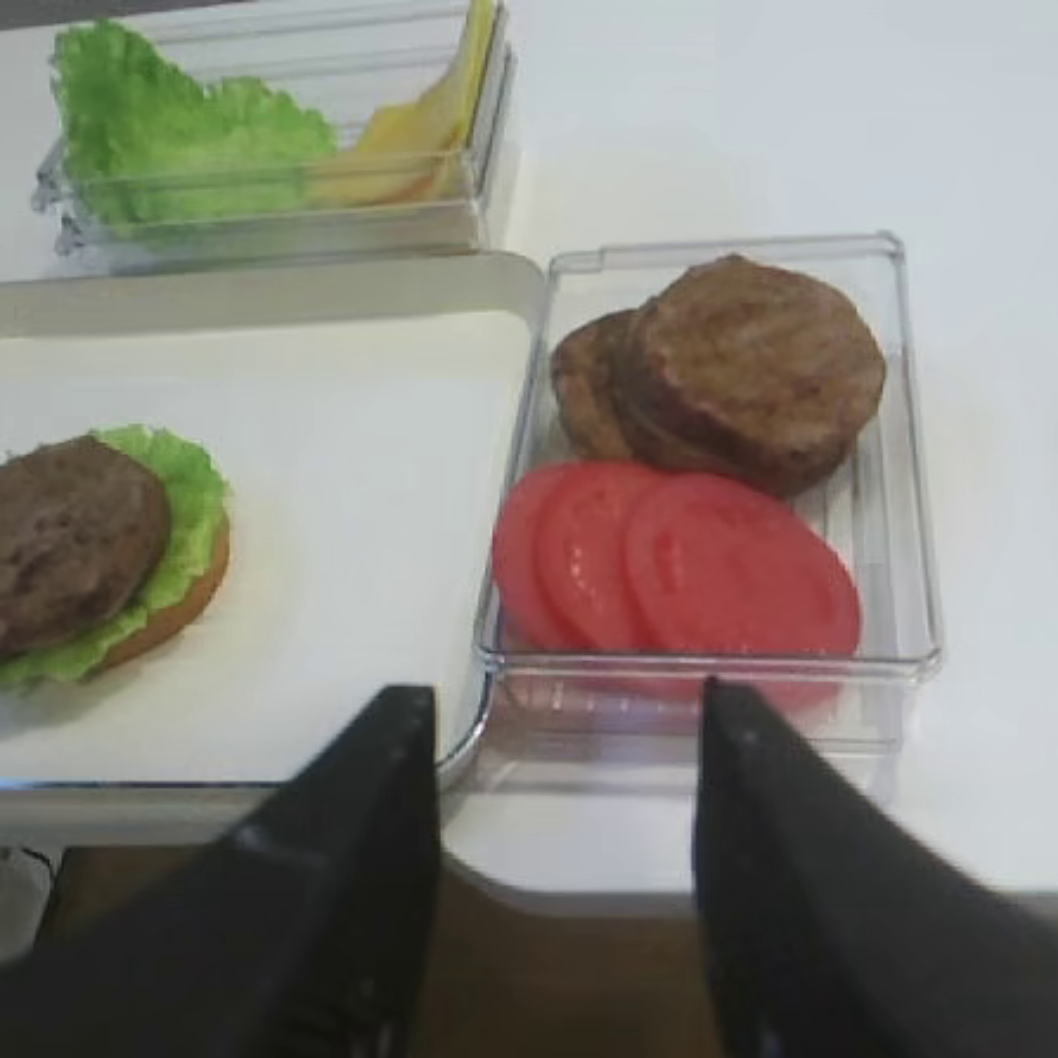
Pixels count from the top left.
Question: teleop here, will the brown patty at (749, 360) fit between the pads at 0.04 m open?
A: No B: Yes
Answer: A: No

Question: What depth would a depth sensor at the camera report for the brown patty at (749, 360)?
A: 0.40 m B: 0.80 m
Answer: A: 0.40 m

